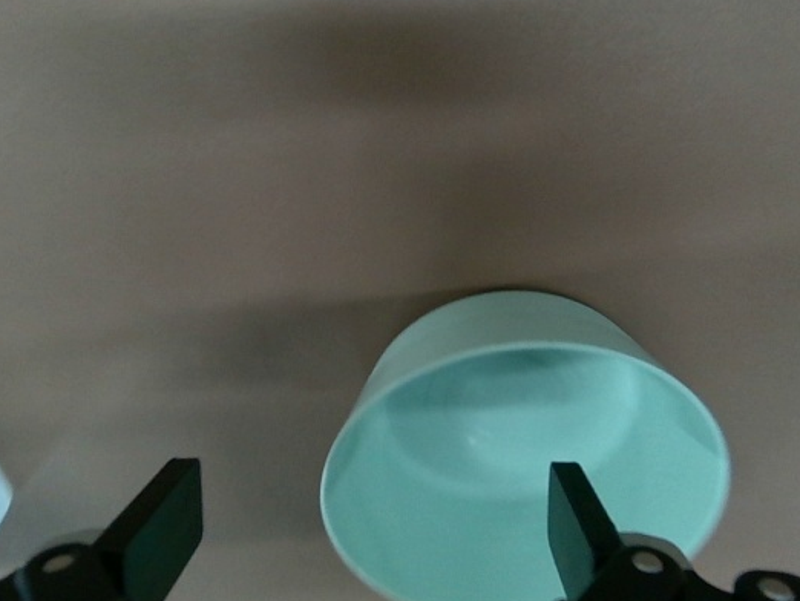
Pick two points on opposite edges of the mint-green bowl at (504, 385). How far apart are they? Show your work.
Actual span ≈ 13.2 cm
Opposite edges: (331, 449), (725, 449)
Span in pixels = 725 - 331 = 394 px
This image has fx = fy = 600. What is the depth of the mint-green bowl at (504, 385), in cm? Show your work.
Depth = focal length * actual span / span in pixels = 600 * 13.2 / 394 = 20.1 cm
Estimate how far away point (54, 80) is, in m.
0.163
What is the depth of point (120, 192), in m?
0.181
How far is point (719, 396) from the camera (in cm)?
22.2
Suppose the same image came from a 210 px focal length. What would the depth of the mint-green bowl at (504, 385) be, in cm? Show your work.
Depth = focal length * actual span / span in pixels = 210 * 13.2 / 394 = 7.0 cm
